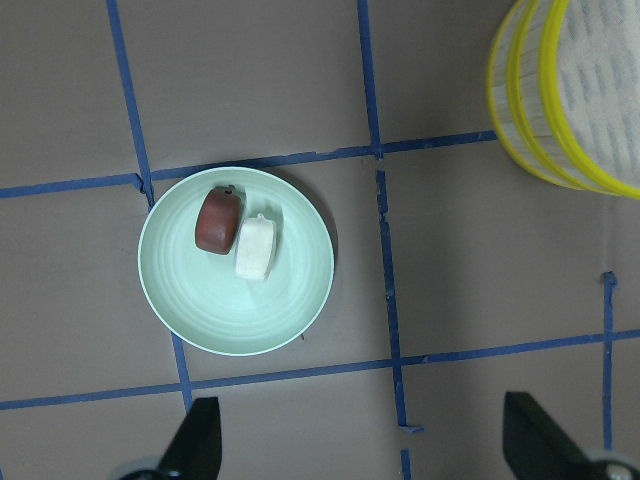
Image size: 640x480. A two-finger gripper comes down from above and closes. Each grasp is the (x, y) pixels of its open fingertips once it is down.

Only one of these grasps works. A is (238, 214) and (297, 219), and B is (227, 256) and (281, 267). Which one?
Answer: B

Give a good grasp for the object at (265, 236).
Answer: [[228, 244], [286, 253]]

